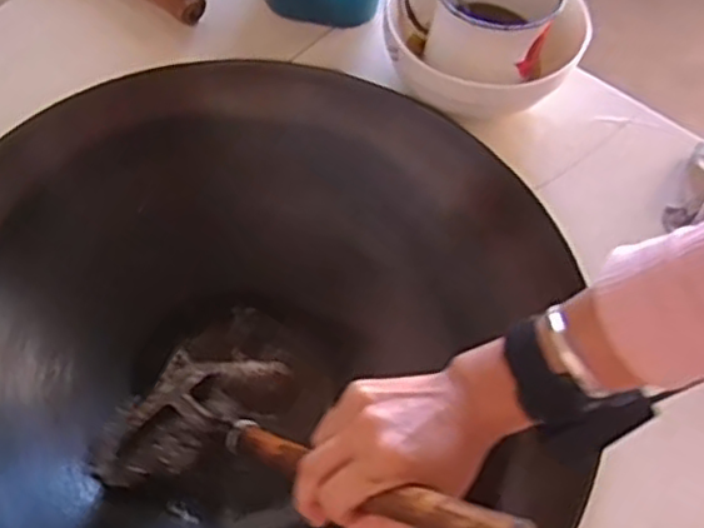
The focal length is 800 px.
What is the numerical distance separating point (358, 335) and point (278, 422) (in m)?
0.121

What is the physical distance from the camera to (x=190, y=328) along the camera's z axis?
2.668ft

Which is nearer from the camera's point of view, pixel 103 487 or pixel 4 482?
pixel 4 482

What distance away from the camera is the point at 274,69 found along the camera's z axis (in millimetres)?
794

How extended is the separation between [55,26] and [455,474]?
652 millimetres

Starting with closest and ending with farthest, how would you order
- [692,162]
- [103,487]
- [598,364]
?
[598,364], [103,487], [692,162]

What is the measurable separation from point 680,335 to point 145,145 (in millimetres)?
546

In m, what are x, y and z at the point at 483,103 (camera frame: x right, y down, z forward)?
(0.112, -0.143, 0.733)

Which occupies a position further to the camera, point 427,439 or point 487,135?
point 487,135

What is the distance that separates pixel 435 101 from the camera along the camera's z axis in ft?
2.464

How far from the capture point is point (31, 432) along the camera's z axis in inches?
25.61

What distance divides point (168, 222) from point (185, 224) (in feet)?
0.061

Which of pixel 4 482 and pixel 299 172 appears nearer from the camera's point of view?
pixel 4 482

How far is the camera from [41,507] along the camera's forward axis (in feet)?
2.013

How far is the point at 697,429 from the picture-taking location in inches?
24.66

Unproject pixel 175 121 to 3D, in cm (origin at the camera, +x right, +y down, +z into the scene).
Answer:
(-18.3, -14.7, 80.3)

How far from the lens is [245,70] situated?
792 millimetres

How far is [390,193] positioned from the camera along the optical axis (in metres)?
0.815

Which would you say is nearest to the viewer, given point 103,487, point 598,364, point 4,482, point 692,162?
point 598,364

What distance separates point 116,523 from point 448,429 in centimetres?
31.3

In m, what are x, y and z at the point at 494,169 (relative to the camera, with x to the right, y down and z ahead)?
(0.129, -0.089, 0.777)

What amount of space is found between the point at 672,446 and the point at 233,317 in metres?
0.413

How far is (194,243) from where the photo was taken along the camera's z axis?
0.822 m
